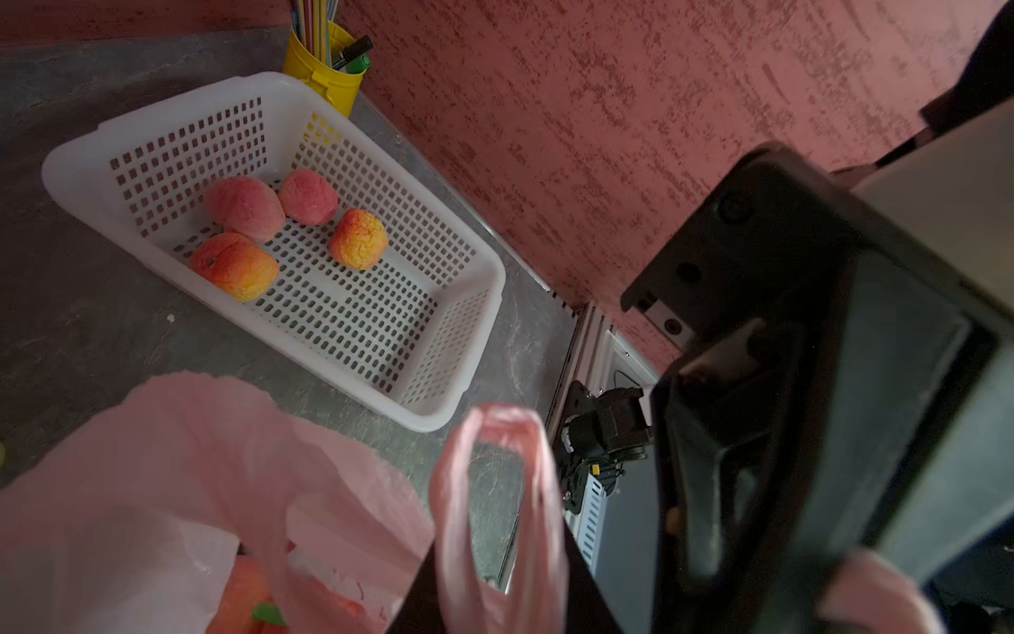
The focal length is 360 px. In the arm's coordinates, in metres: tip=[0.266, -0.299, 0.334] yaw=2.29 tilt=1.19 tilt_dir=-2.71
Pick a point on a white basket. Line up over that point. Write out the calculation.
White basket: pixel (388, 328)
Where the gripper would land: (503, 516)
Error right in the picture ≈ 0.040 m, after correcting for the viewing angle (in raw pixels, the point is left of the landing spot)
Error up in the picture ≈ 0.243 m
Picture right, in the arm's axes = (cos(yaw), sin(yaw)) = (cos(2.29), sin(2.29)) = (-0.659, 0.752)
Picture up, in the arm's axes = (-sin(yaw), cos(yaw)) = (-0.752, -0.659)
Move = error right · picture right + error up · picture up = 0.040 · (-0.659, 0.752) + 0.243 · (-0.752, -0.659) = (-0.209, -0.130) m
Target = tip + move = (0.266, -0.299) + (-0.209, -0.130) = (0.057, -0.429) m
Length of the move = √((-0.209)² + (-0.130)²) = 0.246 m
Lined up already (within 0.02 m)? 0.246 ≥ 0.02, so no
